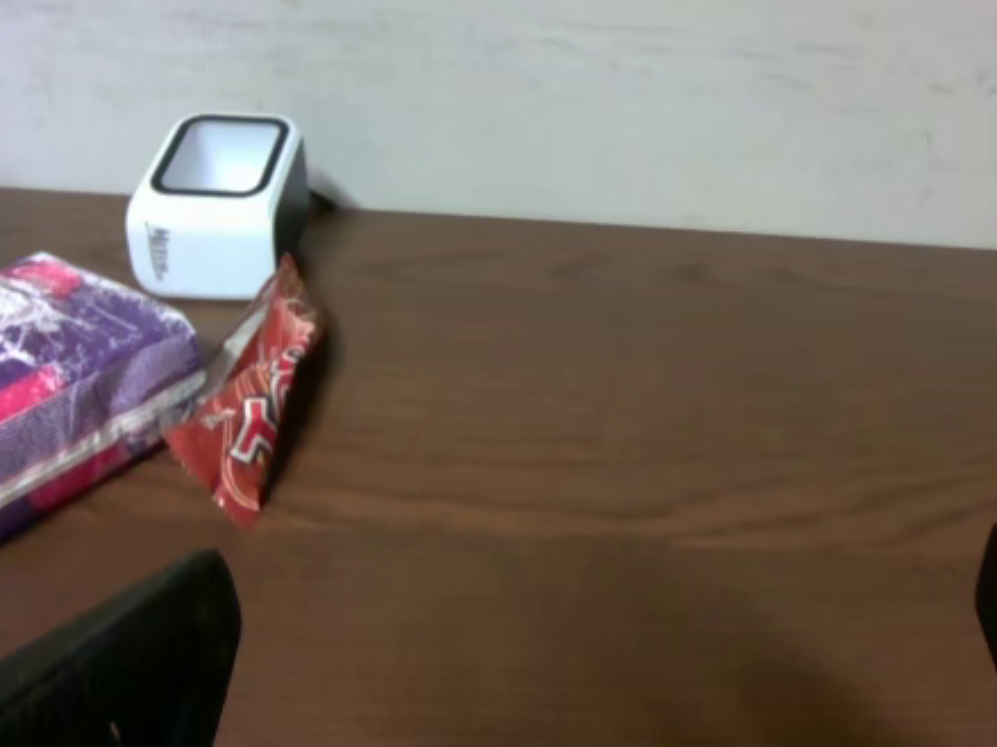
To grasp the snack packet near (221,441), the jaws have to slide left.
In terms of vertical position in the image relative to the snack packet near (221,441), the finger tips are further down.
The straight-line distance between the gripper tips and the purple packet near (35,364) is 12.2 in.
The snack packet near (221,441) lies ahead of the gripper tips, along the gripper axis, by 7.7 in.
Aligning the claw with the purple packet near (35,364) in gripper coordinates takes 9.1 in to the left and 2.6 in down.
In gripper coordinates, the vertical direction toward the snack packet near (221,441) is down.
